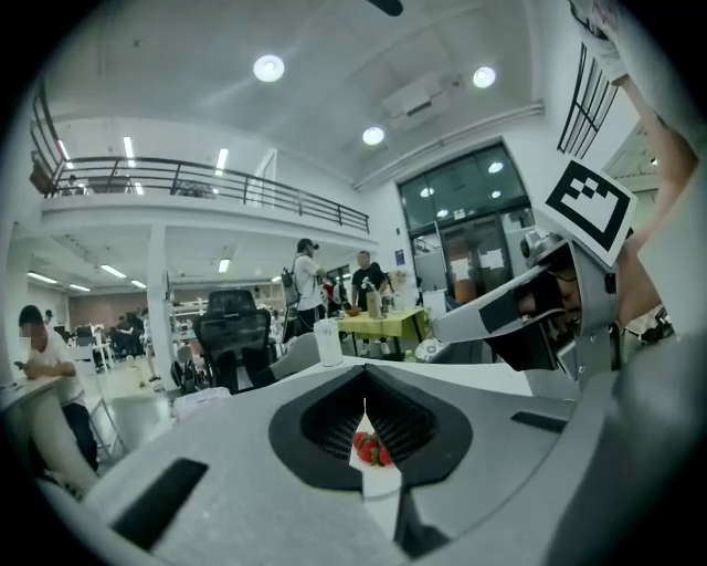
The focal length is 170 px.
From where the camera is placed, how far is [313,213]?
4092 mm

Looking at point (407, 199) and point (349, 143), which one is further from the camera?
point (407, 199)

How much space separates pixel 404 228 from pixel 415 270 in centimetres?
140.0

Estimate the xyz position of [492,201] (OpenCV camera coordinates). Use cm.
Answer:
(364.8, -224.2, 358.5)

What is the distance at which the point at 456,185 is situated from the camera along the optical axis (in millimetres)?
4147

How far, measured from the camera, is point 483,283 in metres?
3.92

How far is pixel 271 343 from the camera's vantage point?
131.9 centimetres

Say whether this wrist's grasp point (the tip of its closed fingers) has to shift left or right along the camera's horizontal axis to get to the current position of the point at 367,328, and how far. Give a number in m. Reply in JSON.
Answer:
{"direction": "right", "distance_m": 0.080}

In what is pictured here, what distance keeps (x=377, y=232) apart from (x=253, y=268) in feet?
13.78

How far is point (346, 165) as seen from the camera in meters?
5.07

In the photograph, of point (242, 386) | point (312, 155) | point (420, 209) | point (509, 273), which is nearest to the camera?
point (242, 386)

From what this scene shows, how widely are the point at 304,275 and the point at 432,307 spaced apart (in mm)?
3746

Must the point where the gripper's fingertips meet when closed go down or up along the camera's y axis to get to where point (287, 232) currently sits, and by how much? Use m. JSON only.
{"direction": "up", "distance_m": 1.101}

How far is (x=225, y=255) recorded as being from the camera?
348.4 cm

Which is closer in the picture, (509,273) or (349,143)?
(509,273)

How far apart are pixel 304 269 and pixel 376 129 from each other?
13.498 feet

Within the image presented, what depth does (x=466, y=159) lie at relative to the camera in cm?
384.6

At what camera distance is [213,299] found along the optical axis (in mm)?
873

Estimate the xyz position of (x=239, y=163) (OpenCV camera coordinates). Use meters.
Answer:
(-3.805, -3.851, 3.971)

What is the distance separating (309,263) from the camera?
1927 millimetres

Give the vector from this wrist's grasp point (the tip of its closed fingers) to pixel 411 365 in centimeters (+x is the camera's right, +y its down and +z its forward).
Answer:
(17.2, 22.6, 41.3)

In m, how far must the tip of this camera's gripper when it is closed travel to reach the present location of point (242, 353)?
1.27

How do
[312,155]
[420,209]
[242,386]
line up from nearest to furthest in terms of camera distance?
[242,386]
[312,155]
[420,209]

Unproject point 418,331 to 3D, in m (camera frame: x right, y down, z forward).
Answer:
(0.731, 0.584, 1.951)

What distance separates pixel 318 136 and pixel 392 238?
3.84m

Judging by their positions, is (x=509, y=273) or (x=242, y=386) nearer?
(x=242, y=386)

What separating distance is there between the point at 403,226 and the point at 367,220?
1430 mm
